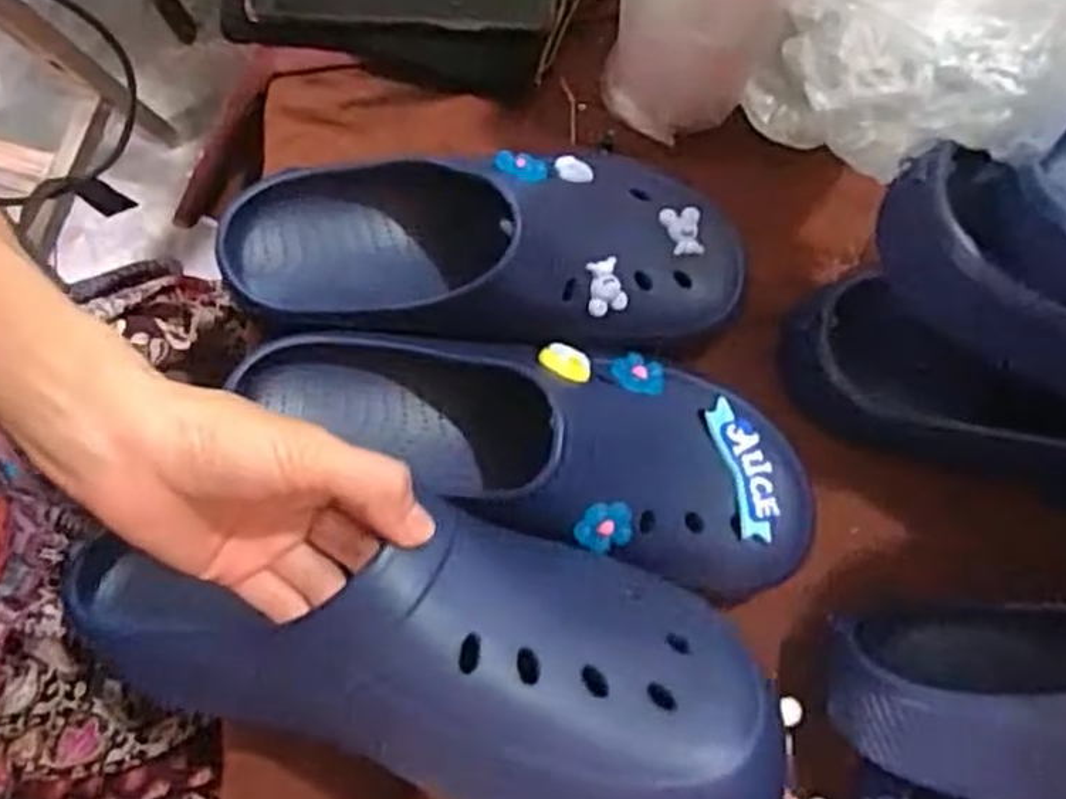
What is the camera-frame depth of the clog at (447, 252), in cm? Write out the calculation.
Edges: (217, 229), (747, 265)
Actual size across the view ≈ 26.3 cm
Apparent size = √((747 − 217)² + (265 − 229)²) = 531 px
Focal length ≈ 950 px
Depth = focal length × actual size / apparent size = 950 × 26.3 / 531 = 47.1 cm
